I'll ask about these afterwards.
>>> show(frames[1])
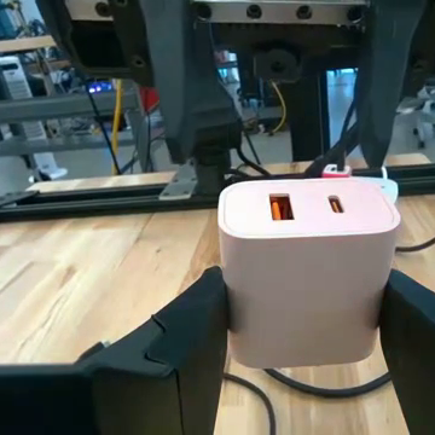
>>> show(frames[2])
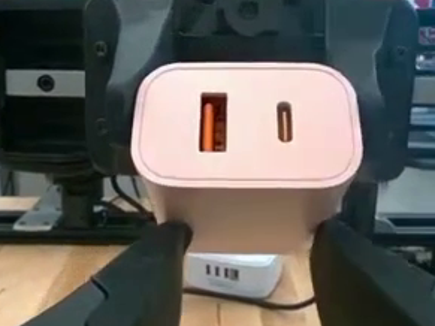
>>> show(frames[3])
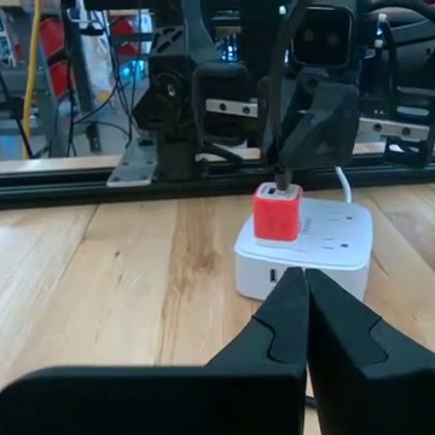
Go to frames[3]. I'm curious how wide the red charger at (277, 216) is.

33 millimeters.

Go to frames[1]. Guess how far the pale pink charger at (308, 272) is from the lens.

92 millimeters.

